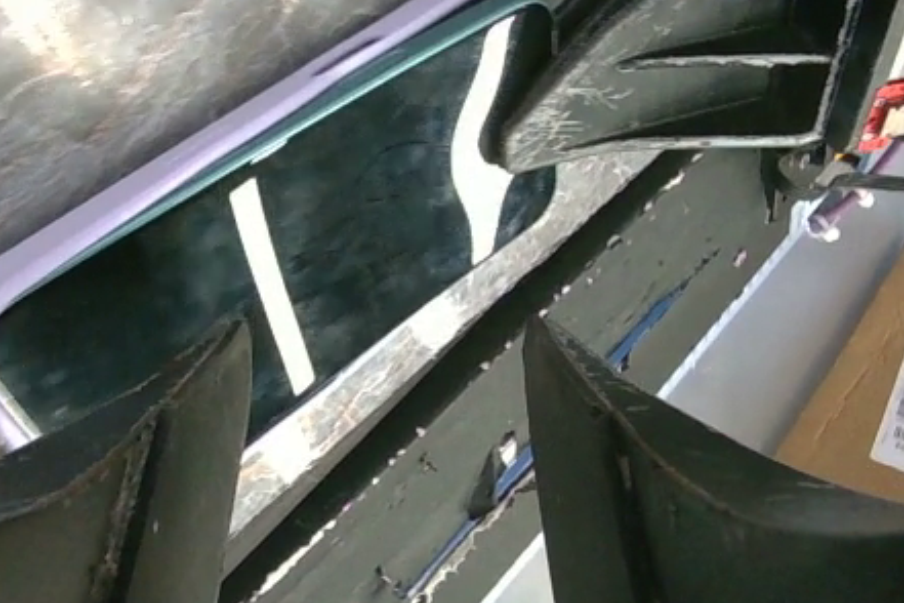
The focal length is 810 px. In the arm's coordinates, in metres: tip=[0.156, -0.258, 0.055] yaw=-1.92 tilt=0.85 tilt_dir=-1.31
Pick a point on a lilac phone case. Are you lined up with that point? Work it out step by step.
Lilac phone case: at (21, 267)
Where the gripper would land if lowered straight down: (268, 272)
Gap right in the picture ≈ -0.049 m
Gap up in the picture ≈ 0.016 m
Picture right, in the arm's axes = (cos(yaw), sin(yaw)) = (cos(-1.92), sin(-1.92)) = (-0.342, -0.940)
Picture up, in the arm's axes = (-sin(yaw), cos(yaw)) = (0.940, -0.342)
Move = gap right · picture right + gap up · picture up = -0.049 · (-0.342, -0.940) + 0.016 · (0.940, -0.342) = (0.032, 0.041) m
Goal = tip + move = (0.156, -0.258) + (0.032, 0.041) = (0.188, -0.217) m
Length of the move = √(0.032² + 0.041²) = 0.052 m
Lined up (within 0.02 m)? 0.052 ≥ 0.02, so no
